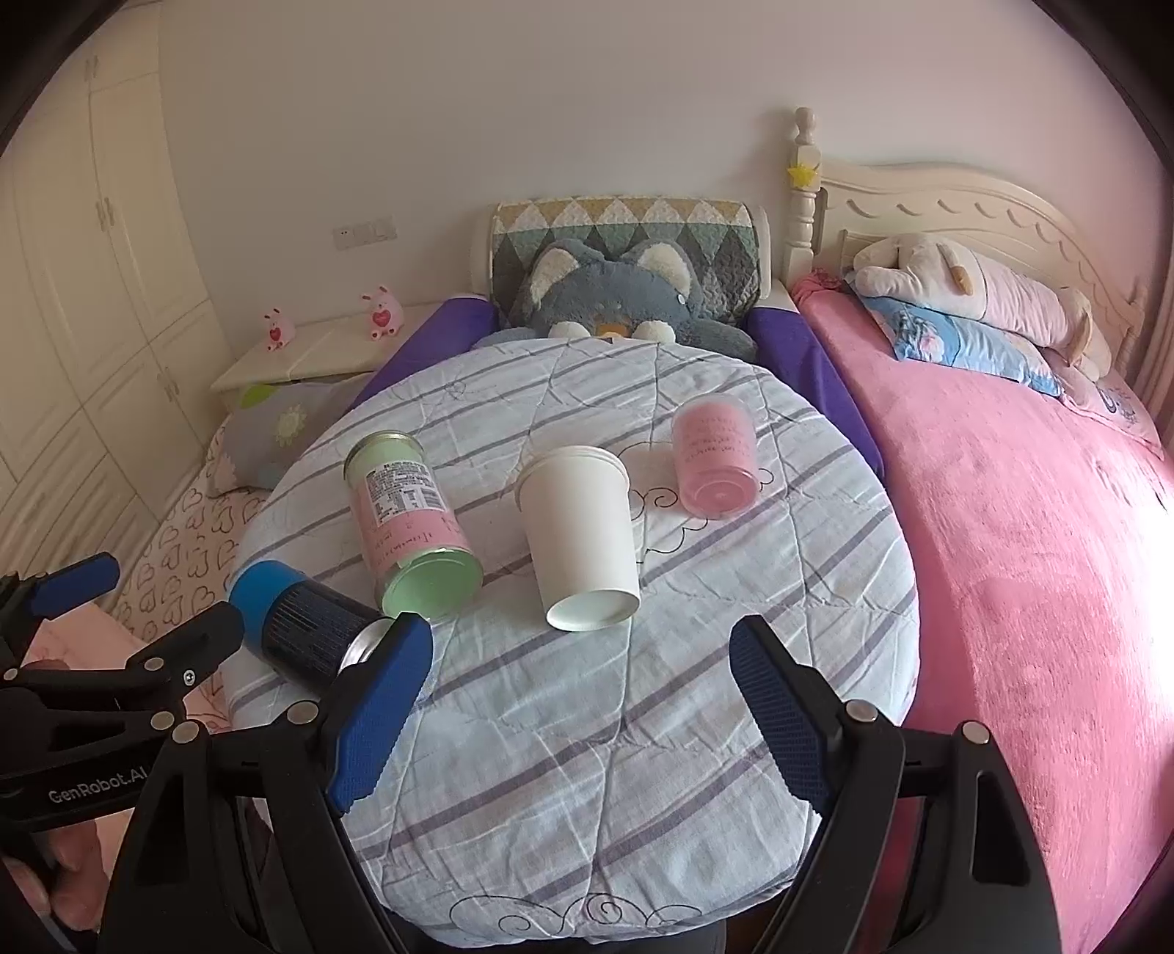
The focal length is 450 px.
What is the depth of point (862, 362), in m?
0.753
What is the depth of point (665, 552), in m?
0.295
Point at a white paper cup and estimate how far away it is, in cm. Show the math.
Location: (572, 492)
Edges: (561, 447), (607, 626)
Span in the image = sqrt((607 - 561)**2 + (626 - 447)**2) = 185 px
Real span ~ 10.8 cm
Distance = focal length * real span / span in the image = 450 * 10.8 / 185 = 26.3 cm
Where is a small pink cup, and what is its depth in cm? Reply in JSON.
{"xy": [715, 445], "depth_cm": 28.6}
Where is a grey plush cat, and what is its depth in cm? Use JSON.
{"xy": [646, 296], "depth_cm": 89.1}
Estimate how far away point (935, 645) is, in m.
0.408
